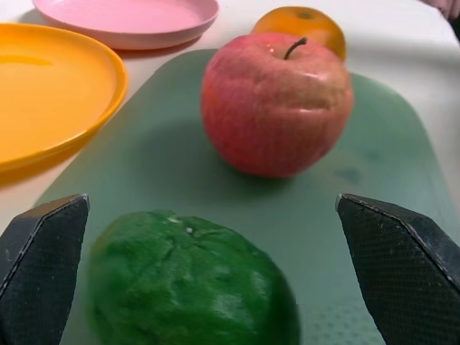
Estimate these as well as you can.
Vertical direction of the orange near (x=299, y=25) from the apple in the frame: up
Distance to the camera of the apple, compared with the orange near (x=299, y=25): closer.
